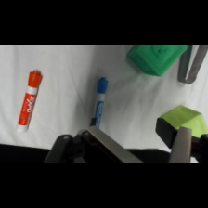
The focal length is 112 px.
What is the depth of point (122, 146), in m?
0.267
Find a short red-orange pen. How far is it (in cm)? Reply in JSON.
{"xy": [30, 100], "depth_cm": 20.7}
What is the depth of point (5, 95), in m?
0.208
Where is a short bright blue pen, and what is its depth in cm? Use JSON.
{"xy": [99, 103], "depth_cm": 21.5}
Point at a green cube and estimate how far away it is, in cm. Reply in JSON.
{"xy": [155, 57], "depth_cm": 16.9}
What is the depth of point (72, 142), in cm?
10.1
